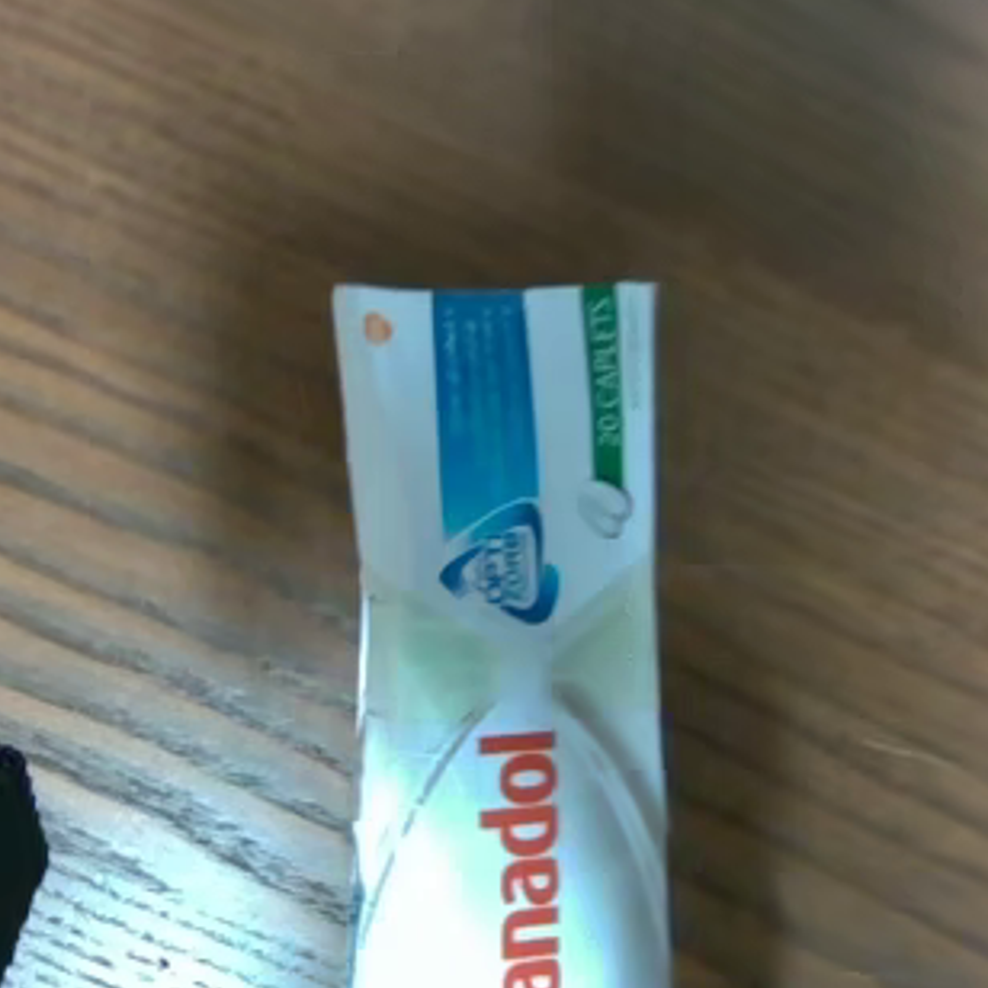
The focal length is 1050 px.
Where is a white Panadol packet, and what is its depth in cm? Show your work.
Position in the image: (495, 376)
Edges: (365, 647), (654, 641)
Apparent size = √((654 − 365)² + (647 − 641)²) = 289 px
Physical size ≈ 4.3 cm
Depth = focal length × physical size / apparent size = 1050 × 4.3 / 289 = 15.6 cm
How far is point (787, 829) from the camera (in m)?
0.190
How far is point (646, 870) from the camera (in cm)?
15.6
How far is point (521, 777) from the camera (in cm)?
15.1
